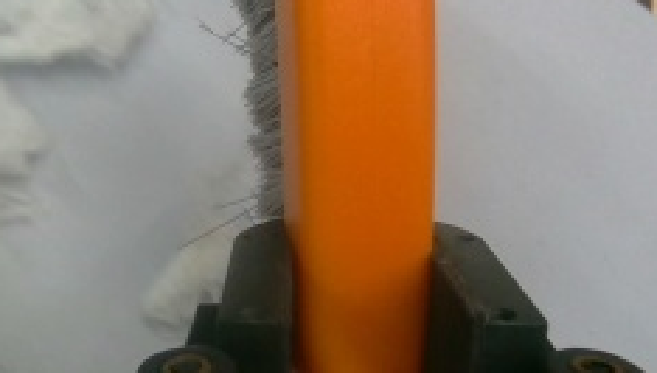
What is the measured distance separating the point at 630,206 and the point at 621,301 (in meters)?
0.040

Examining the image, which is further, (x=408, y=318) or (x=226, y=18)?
(x=226, y=18)

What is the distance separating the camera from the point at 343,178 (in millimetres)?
89

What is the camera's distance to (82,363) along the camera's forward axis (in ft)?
0.640

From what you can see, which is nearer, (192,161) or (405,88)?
(405,88)

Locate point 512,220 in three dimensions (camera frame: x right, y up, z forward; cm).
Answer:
(7.1, -1.3, 23.9)

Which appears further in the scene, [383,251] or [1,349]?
[1,349]

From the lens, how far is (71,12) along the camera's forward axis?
0.229 m

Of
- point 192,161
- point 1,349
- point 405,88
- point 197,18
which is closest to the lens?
point 405,88

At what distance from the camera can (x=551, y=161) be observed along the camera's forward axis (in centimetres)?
25.2

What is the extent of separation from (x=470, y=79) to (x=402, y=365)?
0.622 feet

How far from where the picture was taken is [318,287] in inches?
3.59

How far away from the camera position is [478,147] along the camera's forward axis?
0.250 metres

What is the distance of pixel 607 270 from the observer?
0.237 m

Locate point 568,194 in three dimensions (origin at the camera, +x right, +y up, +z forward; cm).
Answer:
(9.5, -0.4, 24.7)

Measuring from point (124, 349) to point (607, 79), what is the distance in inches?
8.86

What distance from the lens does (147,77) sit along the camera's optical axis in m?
0.240

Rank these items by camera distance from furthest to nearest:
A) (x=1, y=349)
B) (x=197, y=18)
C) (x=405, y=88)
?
(x=197, y=18), (x=1, y=349), (x=405, y=88)

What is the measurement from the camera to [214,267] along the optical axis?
8.07 inches

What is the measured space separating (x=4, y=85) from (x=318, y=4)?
188 mm

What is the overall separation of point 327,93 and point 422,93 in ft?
0.045

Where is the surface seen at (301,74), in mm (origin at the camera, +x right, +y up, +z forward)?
(-4, 16, 88)

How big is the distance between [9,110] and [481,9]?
19.8 cm
